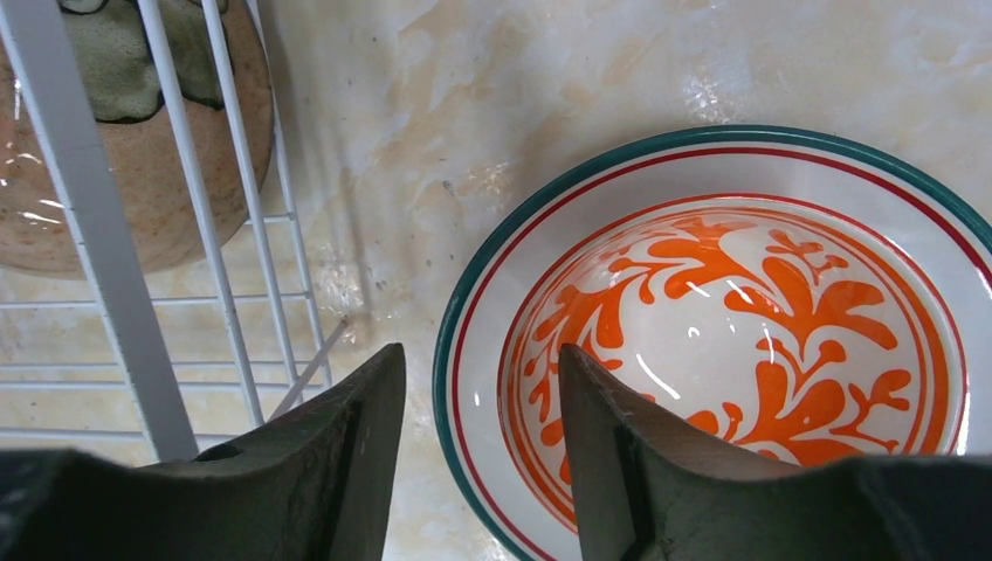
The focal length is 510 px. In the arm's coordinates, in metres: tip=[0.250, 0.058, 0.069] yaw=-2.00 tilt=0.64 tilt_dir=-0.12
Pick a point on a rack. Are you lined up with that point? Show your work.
Rack: at (32, 28)
Going straight down, the gripper lands at: (507, 312)
Error right in the picture ≈ -0.063 m
Error up in the picture ≈ 0.077 m
Picture right, in the arm's axes = (cos(yaw), sin(yaw)) = (cos(-2.00), sin(-2.00)) = (-0.416, -0.909)
Picture up, in the arm's axes = (-sin(yaw), cos(yaw)) = (0.909, -0.416)
Move = error right × picture right + error up × picture up = -0.063 × (-0.416, -0.909) + 0.077 × (0.909, -0.416) = (0.096, 0.025) m
New position = tip + move = (0.250, 0.058) + (0.096, 0.025) = (0.346, 0.083) m
Length of the move = √(0.096² + 0.025²) = 0.099 m
Lined up (within 0.02 m)? 0.099 ≥ 0.02, so no
